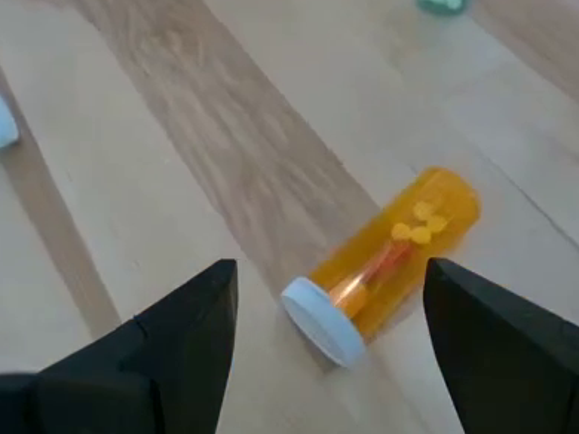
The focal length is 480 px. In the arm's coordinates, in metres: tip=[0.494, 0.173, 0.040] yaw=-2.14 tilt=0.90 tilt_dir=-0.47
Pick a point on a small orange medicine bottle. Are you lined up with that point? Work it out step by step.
Small orange medicine bottle: pixel (339, 303)
Where the gripper would land, going straight down: (338, 309)
Offset right in the picture ≈ 0.000 m
Offset up in the picture ≈ 0.002 m
Picture right, in the arm's axes = (cos(yaw), sin(yaw)) = (cos(-2.14), sin(-2.14)) = (-0.539, -0.842)
Picture up, in the arm's axes = (-sin(yaw), cos(yaw)) = (0.842, -0.539)
Move = offset right * picture right + offset up * picture up = 0.000 * (-0.539, -0.842) + 0.002 * (0.842, -0.539) = (0.002, -0.001) m
Target = tip + move = (0.494, 0.173) + (0.002, -0.001) = (0.496, 0.172) m
Distance to move = sqrt(0.002^2 + (-0.001)^2) = 0.002 m
Lined up (within 0.02 m)? 0.002 < 0.02, so yes
